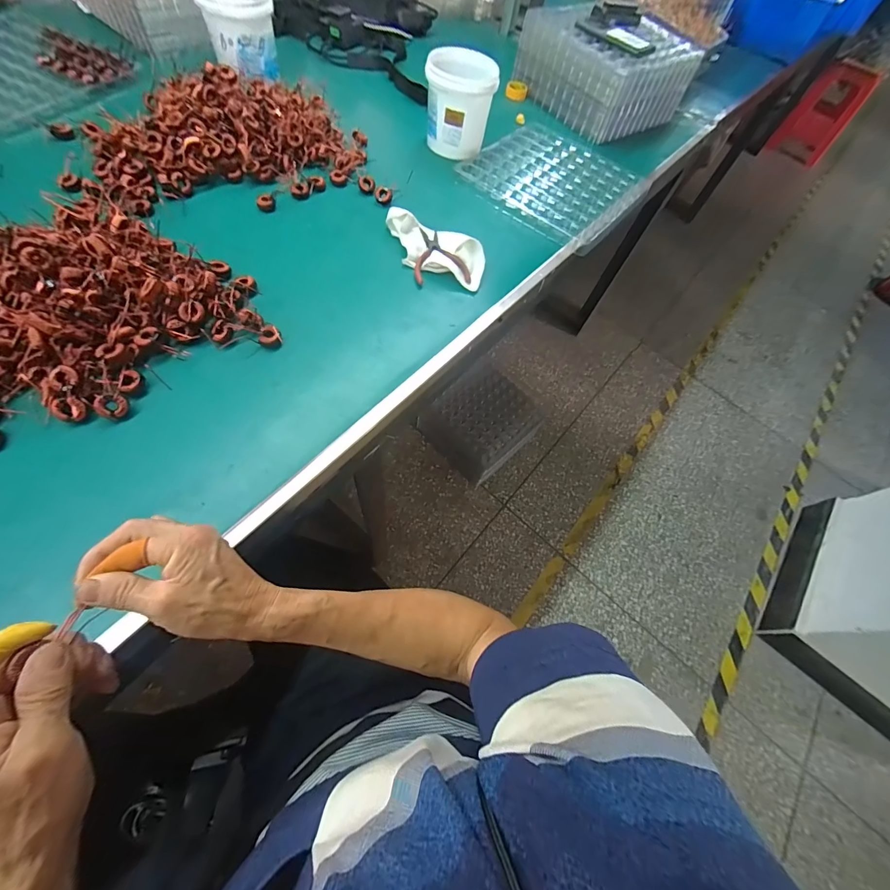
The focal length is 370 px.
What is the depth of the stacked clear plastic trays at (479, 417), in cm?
118.7
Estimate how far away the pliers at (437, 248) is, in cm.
56.9
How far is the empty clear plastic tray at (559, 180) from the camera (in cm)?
70.6
